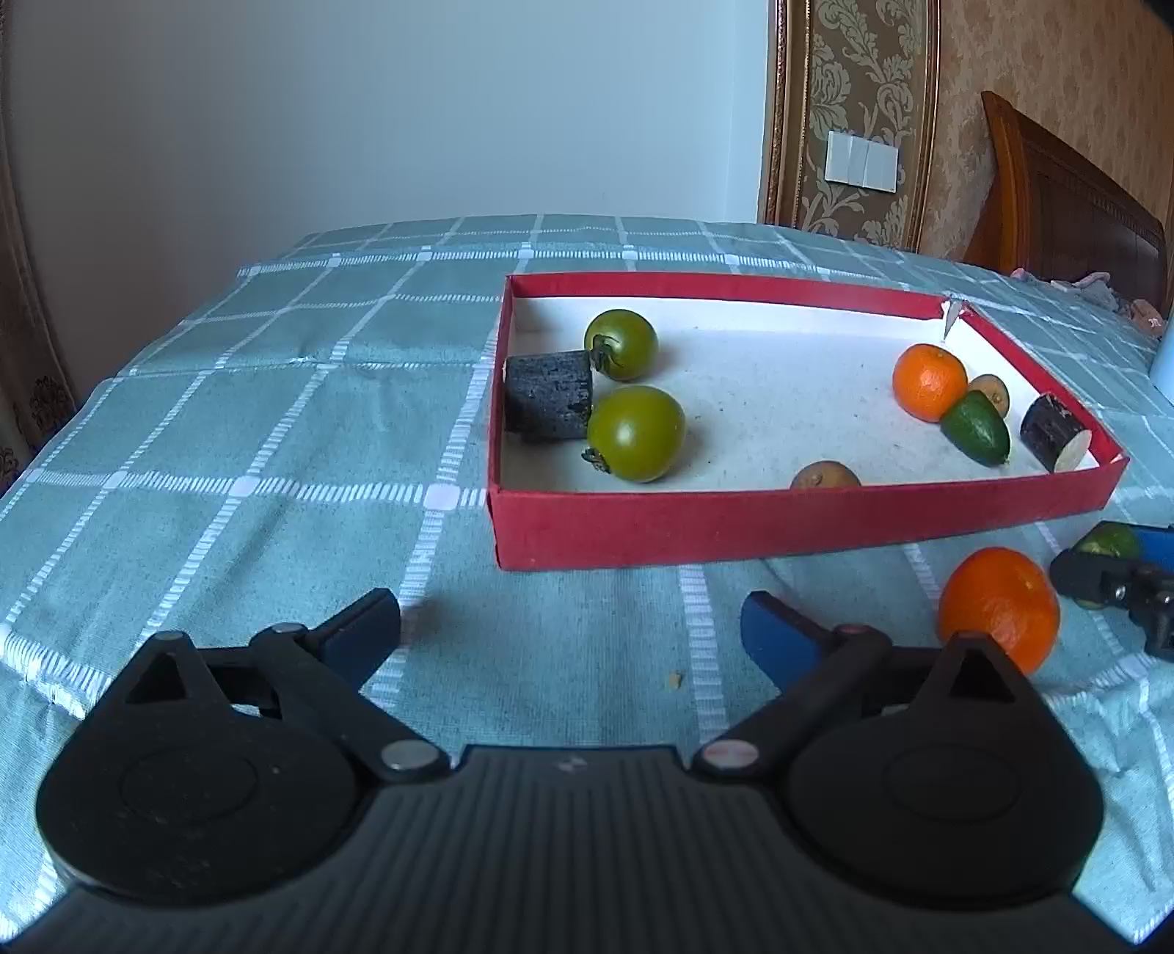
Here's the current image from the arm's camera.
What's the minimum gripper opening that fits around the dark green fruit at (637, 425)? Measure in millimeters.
It's about 34 mm across.
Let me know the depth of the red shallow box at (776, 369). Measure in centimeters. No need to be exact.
The depth is 28 cm.
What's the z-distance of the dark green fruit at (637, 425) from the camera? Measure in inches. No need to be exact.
Maybe 7 in.
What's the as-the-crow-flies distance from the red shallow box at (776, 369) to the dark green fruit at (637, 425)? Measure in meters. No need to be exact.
Approximately 0.14 m.
